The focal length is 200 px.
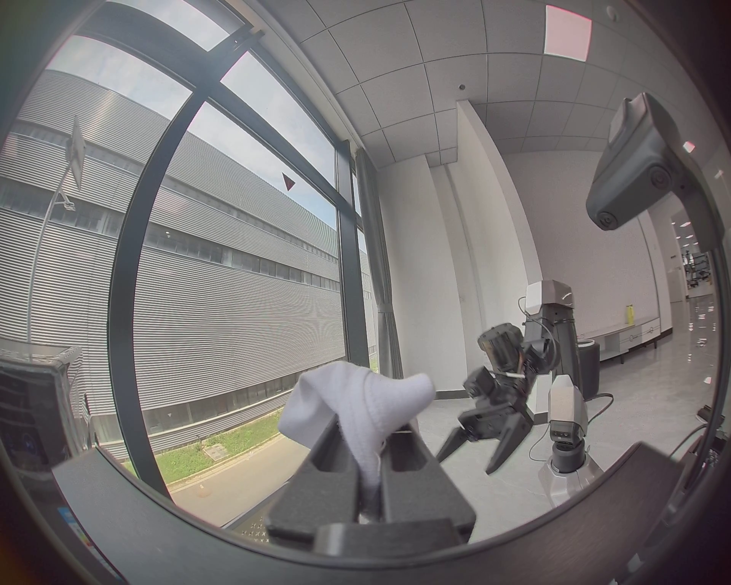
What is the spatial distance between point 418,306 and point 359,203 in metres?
1.214

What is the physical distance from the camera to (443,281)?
191.4cm

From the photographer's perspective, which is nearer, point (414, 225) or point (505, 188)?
point (505, 188)

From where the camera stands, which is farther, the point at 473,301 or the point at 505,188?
the point at 473,301

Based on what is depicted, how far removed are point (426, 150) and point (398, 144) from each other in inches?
14.27

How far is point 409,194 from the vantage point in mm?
2118

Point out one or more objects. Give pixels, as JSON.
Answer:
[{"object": "cloth", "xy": [358, 404]}]

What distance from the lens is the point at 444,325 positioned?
6.134 feet

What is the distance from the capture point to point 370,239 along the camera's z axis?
186.7 cm

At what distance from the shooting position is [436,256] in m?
1.960

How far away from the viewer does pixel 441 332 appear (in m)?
1.873

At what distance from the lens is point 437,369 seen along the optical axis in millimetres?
1837

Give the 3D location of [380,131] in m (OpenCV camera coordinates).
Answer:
(0.173, -1.756, 1.770)

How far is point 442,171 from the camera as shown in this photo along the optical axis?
2.192 metres

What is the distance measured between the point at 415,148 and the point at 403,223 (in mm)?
984

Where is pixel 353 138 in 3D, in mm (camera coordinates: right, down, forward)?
(-119, -1686, 1802)

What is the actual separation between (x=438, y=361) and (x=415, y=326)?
431 mm
